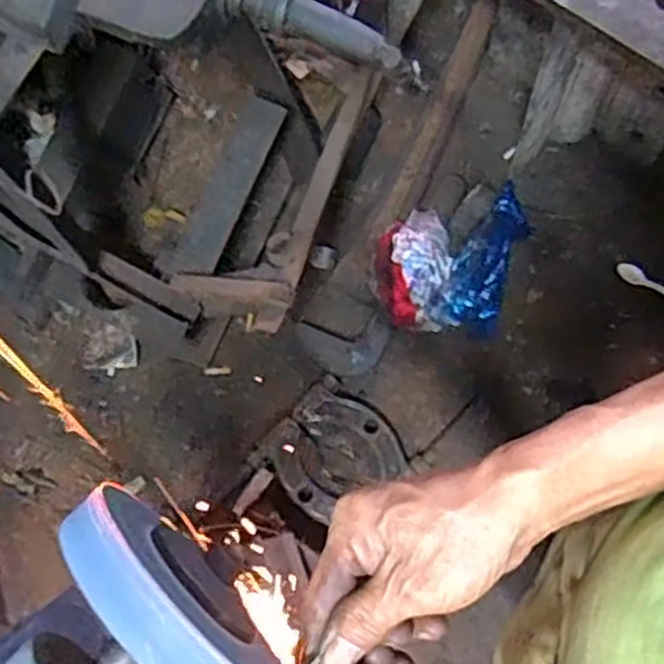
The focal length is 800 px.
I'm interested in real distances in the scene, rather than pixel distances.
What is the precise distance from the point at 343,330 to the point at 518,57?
56.6 centimetres

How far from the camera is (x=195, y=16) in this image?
2.207 feet

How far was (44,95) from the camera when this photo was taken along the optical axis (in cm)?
142.9

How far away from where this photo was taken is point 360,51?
66.4 centimetres

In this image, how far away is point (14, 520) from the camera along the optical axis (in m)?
1.289

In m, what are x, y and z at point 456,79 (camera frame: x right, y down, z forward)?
(0.226, -0.459, 1.440)

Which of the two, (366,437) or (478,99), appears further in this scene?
(478,99)

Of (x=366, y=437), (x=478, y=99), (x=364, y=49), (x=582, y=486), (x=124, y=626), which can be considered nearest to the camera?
(x=124, y=626)

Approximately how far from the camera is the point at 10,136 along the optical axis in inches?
57.49

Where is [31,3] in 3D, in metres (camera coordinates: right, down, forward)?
(-0.239, -0.261, 0.646)

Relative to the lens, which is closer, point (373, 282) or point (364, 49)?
point (364, 49)

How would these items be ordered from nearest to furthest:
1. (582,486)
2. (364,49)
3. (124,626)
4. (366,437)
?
(124,626)
(582,486)
(364,49)
(366,437)

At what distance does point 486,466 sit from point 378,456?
0.937m

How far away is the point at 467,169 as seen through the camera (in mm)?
1416

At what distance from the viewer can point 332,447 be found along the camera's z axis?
1.300m

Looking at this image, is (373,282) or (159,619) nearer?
(159,619)

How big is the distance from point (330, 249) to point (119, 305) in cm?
36.7

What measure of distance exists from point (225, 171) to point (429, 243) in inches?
13.98

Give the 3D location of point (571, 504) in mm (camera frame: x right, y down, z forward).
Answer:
(111, 80, 364)

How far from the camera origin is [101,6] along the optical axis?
67.4cm

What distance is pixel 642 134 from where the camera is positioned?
132.0cm

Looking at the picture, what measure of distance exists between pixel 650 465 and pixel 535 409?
977 millimetres

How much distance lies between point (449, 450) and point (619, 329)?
1.185 ft
